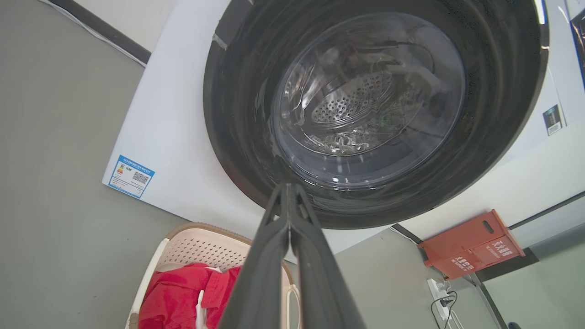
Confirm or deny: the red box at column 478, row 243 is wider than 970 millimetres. No.
